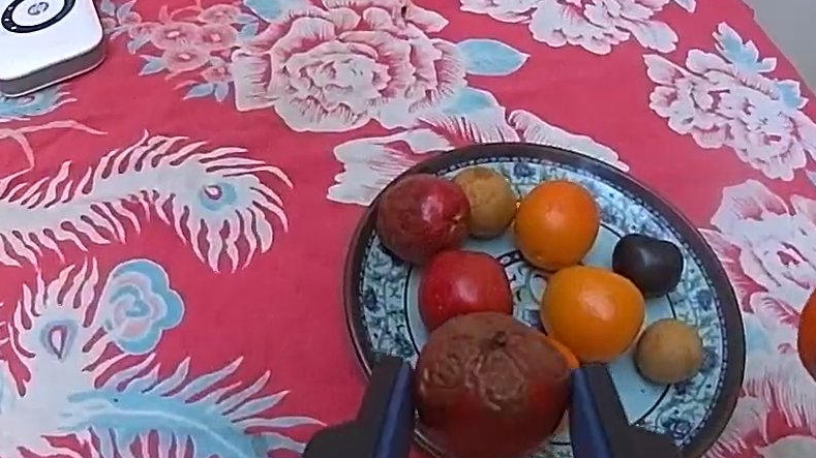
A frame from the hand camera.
1. To make the dark plum's bounding box enclose the wrinkled brown-red fruit at (494, 388) as well, do you extend it on the left or right side?
Left
2. If the photo is cropped starting at the upper edge, would the wrinkled brown-red fruit at (494, 388) be removed before the dark plum?
No
3. After a horizontal mirror of the image, is the dark plum found to the left or right of the wrinkled brown-red fruit at (494, 388)?
Left
4. If the photo is cropped starting at the upper edge, would the wrinkled brown-red fruit at (494, 388) be removed before the dark plum?
No
